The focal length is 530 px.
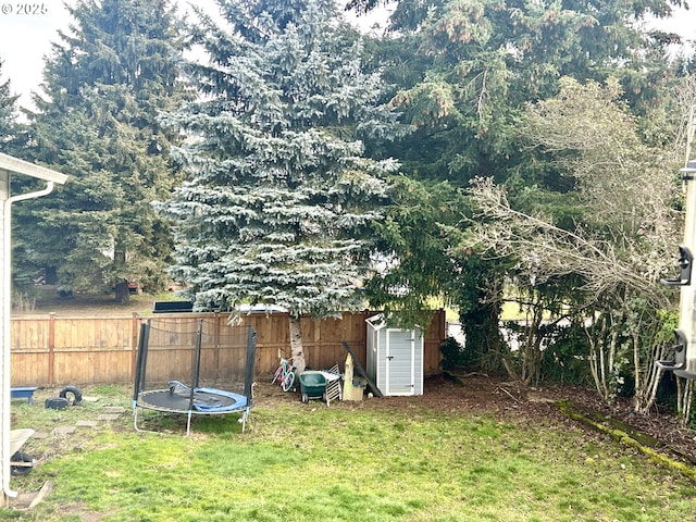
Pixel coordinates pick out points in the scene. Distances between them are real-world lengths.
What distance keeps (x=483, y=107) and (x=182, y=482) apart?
7231mm

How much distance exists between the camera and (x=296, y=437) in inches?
298

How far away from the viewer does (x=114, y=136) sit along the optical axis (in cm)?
1911

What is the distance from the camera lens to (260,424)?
319 inches

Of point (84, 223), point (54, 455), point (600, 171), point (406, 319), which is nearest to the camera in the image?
point (54, 455)

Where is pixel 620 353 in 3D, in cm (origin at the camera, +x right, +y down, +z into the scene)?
(418, 143, 819)

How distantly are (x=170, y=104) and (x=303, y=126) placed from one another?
12372 mm

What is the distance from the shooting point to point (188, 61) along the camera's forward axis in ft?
31.7

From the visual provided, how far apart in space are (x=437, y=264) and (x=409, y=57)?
4.23m

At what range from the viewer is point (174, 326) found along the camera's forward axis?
1043 centimetres

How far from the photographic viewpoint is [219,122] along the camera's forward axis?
909 centimetres

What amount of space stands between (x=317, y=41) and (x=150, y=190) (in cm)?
1119

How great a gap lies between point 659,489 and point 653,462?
2.75 ft

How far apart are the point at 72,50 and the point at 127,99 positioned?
3.05 meters

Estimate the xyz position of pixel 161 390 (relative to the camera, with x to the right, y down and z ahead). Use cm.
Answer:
(-295, 206, 845)

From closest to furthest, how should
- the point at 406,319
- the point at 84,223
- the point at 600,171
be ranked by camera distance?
the point at 600,171 → the point at 406,319 → the point at 84,223

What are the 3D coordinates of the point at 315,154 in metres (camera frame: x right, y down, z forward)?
(-0.57, -1.88, 9.48)

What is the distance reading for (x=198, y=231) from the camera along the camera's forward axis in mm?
10320

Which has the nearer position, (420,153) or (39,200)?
(420,153)

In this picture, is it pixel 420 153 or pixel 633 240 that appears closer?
pixel 633 240

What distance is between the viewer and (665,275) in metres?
6.62

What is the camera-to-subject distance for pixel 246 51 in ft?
31.6
